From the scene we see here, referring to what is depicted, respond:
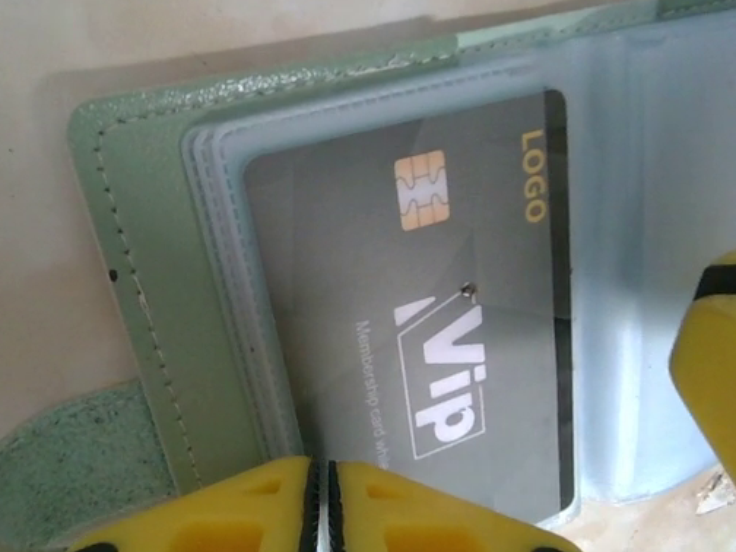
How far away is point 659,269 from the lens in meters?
0.111

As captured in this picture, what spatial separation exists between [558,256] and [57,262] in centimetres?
8.2

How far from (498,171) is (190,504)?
68mm

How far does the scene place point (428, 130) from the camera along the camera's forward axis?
0.290ft

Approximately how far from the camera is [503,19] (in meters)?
0.096

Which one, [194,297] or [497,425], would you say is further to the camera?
[497,425]

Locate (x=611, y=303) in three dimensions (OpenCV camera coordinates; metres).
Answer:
(0.045, 0.005, 0.111)

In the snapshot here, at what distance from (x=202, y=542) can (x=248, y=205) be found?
45 mm

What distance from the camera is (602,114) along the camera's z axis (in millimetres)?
99

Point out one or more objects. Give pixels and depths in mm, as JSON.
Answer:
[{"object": "dark grey credit card", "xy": [447, 288], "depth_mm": 97}, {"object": "topmost glossy sleeve", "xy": [659, 186], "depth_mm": 107}, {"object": "card holder", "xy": [148, 273], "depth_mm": 80}]

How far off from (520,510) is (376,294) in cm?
6.1

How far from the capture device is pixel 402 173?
88 mm

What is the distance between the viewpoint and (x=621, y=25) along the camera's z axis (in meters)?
0.103

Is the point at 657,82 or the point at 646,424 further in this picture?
the point at 646,424

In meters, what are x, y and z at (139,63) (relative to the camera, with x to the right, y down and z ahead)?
(-0.030, -0.028, 0.074)

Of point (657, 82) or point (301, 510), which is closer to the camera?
point (301, 510)

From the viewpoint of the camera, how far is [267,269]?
0.275ft

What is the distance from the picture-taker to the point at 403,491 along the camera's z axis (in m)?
0.079
